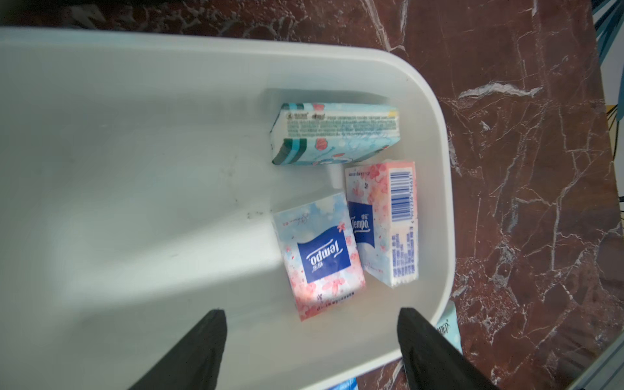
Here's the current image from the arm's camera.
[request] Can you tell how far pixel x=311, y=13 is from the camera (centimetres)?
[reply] ~17 centimetres.
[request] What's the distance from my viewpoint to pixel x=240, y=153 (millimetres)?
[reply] ~157 millimetres.
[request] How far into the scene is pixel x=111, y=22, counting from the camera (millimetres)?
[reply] ~137 millimetres.
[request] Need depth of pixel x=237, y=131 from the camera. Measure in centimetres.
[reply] ~16 centimetres.
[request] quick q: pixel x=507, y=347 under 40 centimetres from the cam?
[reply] Yes.
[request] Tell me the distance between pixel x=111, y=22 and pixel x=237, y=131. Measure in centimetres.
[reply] ~10 centimetres.
